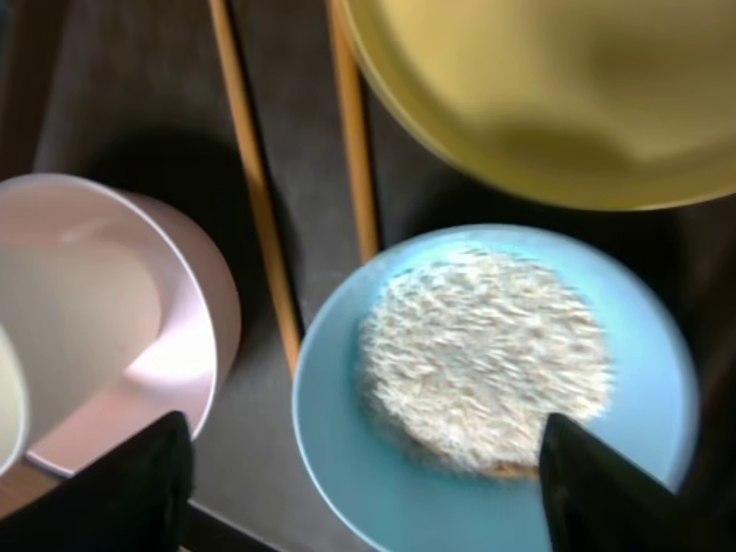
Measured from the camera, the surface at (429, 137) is 177 millimetres away.
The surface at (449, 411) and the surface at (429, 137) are 104 millimetres apart.
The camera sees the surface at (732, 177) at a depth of 160 millimetres.
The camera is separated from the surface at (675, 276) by 185 millimetres.
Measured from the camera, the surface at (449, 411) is 200 millimetres away.
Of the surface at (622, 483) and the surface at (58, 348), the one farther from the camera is the surface at (58, 348).
